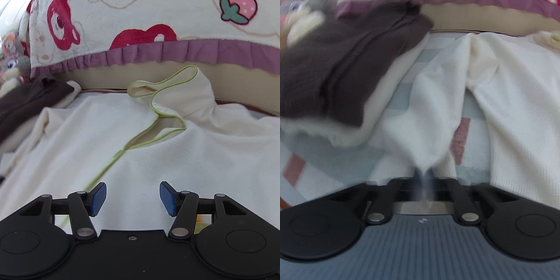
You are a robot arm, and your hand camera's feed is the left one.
Input: Pick the nearer of pixel (14, 192) and the grey plush rabbit located at (13, 69).
Output: pixel (14, 192)
Input: Depth-wise, pixel (121, 181) or pixel (257, 211): which comes first?
Output: pixel (257, 211)
Input: Can you tell how far pixel (185, 47) is from the camera? In centimeters, please. No need to be exact.
Output: 26 cm
Input: Estimate the camera's range to pixel (0, 133). In centimeters, please. No need to be exact.
Output: 32 cm
Input: In this image, is pixel (173, 162) over 30 cm away from the camera? Write 1 for yes and 0 for no.
Output: 0
